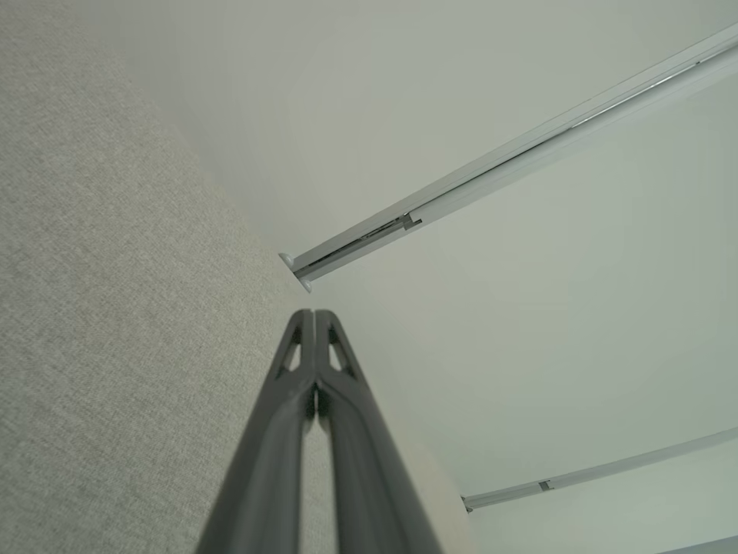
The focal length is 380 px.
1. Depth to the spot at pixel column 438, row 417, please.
The distance from the camera to the spot at pixel column 438, row 417 is 1058 mm.
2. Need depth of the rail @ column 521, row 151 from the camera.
As far as I can tell, the rail @ column 521, row 151 is 696 mm from the camera.
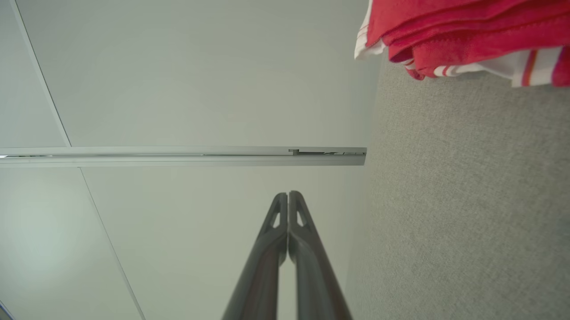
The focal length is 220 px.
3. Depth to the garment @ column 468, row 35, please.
The distance from the camera to the garment @ column 468, row 35 is 115 mm.
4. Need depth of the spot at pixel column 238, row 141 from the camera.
As far as I can tell, the spot at pixel column 238, row 141 is 718 mm from the camera.
